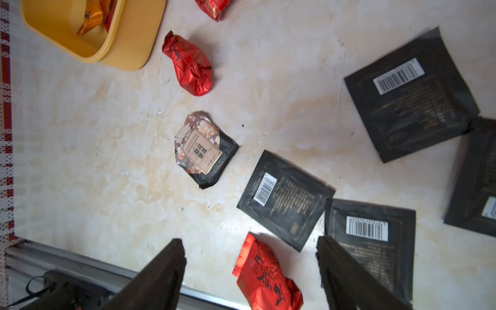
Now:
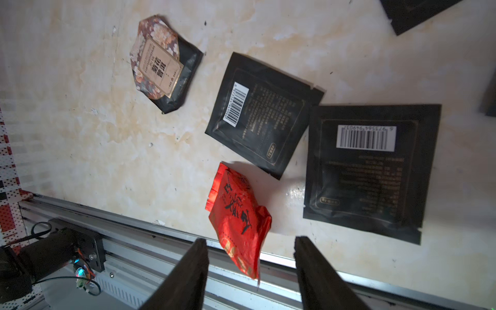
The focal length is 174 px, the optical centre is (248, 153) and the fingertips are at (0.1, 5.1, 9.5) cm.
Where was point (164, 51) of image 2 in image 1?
[206, 140]
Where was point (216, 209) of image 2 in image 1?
[246, 276]
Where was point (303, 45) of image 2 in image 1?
[319, 155]
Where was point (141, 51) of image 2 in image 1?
[186, 137]
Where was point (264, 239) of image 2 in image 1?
out of view
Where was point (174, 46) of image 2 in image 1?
[216, 137]
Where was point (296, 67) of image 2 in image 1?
[314, 169]
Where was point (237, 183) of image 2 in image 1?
[268, 256]
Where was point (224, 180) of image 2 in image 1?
[254, 251]
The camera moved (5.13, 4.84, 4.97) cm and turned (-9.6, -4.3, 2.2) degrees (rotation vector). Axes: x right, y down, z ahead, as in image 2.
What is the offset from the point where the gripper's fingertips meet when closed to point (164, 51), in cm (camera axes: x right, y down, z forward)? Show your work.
Same point in image 1: (206, 140)
Lens distortion: small, but non-square pixels can throw off triangulation
Depth ≈ 19.1 cm
Right of the camera ≈ -9.3 cm
Down from the camera ≈ -10.5 cm
Offset = (right, down, depth) − fingertips = (-9.3, -10.5, 19.1) − (0.1, 5.1, 9.5) = (-9.4, -15.6, 9.6) cm
Would the fingertips close on that exact spot? no
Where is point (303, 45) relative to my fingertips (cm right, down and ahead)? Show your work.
Same point in image 1: (319, 155)
Lens distortion: small, but non-square pixels can throw off triangulation
Depth ≈ 14.2 cm
Right of the camera ≈ 4.5 cm
Down from the camera ≈ -8.2 cm
Offset = (right, down, depth) − fingertips = (4.5, -8.2, 14.2) − (0.1, 5.1, 9.5) = (4.4, -13.3, 4.7) cm
Would the fingertips close on that exact spot? no
